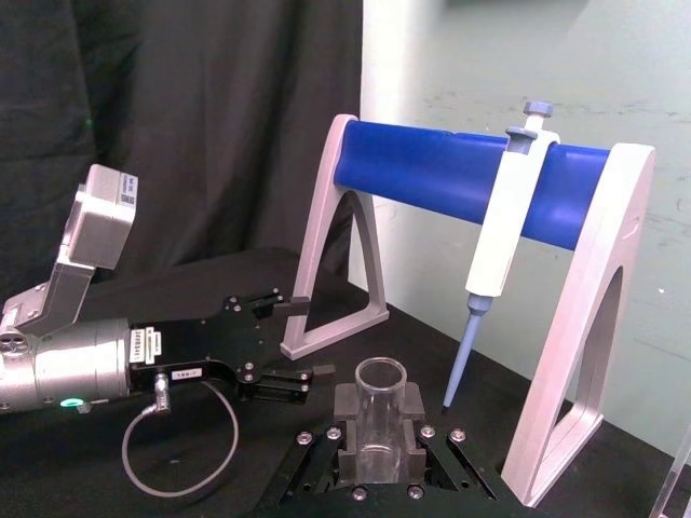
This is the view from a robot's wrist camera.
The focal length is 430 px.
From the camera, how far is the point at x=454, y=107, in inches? 31.5 inches
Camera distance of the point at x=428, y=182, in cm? 37.6 centimeters
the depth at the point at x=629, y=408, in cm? 70.0 centimeters
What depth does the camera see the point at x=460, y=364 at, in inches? 13.1 inches
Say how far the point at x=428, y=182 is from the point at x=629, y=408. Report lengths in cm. 60.5 centimeters
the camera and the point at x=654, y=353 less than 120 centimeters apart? Yep
